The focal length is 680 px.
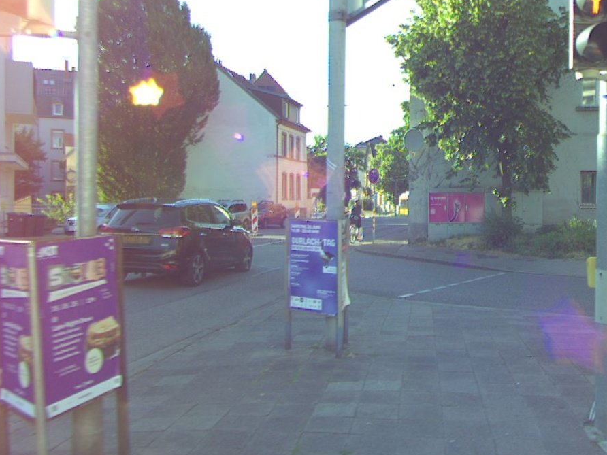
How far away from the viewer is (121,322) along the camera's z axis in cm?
878

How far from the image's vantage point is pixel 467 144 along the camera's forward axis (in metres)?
20.5

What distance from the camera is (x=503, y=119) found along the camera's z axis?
69.4ft

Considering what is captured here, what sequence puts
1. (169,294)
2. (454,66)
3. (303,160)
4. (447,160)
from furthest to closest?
(303,160) > (447,160) > (454,66) > (169,294)

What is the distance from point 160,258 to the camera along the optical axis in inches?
478

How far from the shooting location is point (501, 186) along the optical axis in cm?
2304

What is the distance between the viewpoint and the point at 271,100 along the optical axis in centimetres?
5319

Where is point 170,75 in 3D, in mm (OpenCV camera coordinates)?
(-8254, -9205, 43347)

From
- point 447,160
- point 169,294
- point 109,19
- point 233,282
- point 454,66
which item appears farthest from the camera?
point 447,160

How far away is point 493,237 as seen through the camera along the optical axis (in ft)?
64.4

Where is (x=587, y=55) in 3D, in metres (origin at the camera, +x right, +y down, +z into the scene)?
(1.72, -1.00, 3.92)

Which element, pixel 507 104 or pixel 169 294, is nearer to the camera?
pixel 169 294

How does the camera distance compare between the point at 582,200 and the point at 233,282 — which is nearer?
the point at 233,282

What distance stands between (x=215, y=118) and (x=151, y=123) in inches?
321

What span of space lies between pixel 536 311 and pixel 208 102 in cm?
4114

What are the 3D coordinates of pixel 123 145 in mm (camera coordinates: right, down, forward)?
(-11440, -5109, 44718)

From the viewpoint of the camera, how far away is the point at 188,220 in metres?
12.8

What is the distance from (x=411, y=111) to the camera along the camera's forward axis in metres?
24.4

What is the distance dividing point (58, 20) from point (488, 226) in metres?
17.5

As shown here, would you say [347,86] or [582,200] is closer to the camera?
[347,86]

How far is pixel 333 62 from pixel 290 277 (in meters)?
2.05

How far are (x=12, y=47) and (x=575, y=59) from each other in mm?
48531

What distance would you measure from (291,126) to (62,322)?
4752cm
